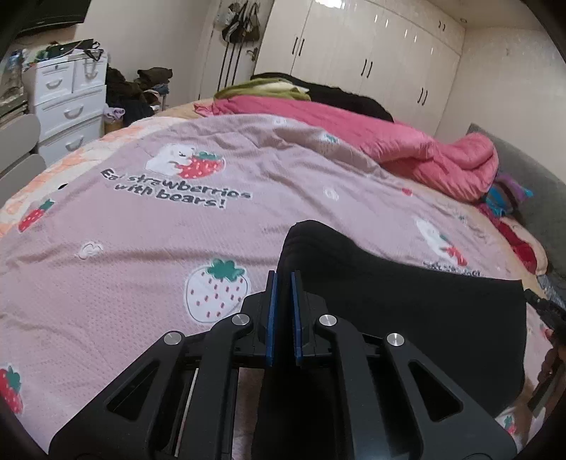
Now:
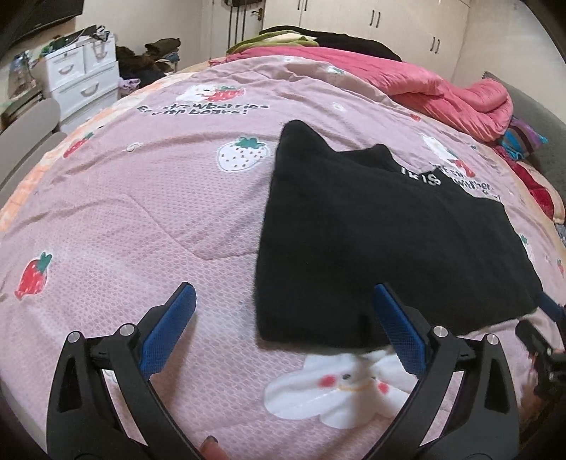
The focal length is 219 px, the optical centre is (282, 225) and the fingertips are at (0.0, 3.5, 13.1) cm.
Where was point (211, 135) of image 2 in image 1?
[178, 253]
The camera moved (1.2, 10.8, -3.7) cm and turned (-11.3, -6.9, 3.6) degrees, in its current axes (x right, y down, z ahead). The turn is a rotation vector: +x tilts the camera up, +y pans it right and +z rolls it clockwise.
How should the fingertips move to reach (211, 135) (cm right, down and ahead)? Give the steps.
Match in image 1: (178, 253)
Lens distortion: too large to triangulate
Estimated depth ≈ 25.4 cm
Right of the camera ≈ -9.2 cm
Down from the camera ≈ -11.6 cm
Offset = (right, down, depth) - fingertips = (-9.2, -11.6, 25.4) - (0.0, 3.5, 13.1) = (-9.2, -15.1, 12.3) cm
If I closed now, would that point be between the fingertips? no
